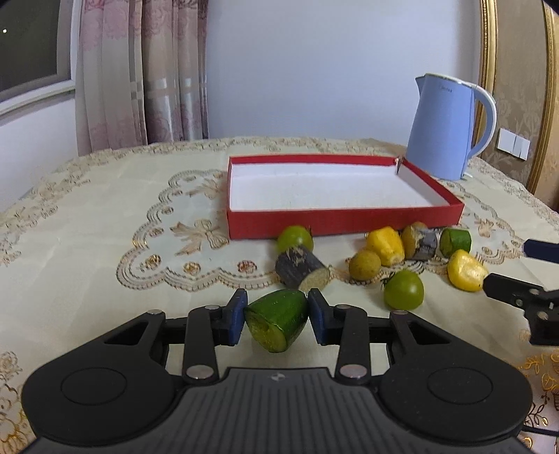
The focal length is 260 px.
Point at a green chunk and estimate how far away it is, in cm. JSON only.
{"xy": [276, 317], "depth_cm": 11.8}
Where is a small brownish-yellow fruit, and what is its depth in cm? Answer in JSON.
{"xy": [363, 267], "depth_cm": 21.6}
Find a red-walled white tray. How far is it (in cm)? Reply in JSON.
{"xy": [332, 194], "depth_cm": 36.8}
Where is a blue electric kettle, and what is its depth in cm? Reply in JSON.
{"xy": [439, 145], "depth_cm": 46.2}
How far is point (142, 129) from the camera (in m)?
0.79
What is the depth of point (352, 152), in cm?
56.7
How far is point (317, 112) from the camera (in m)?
1.11
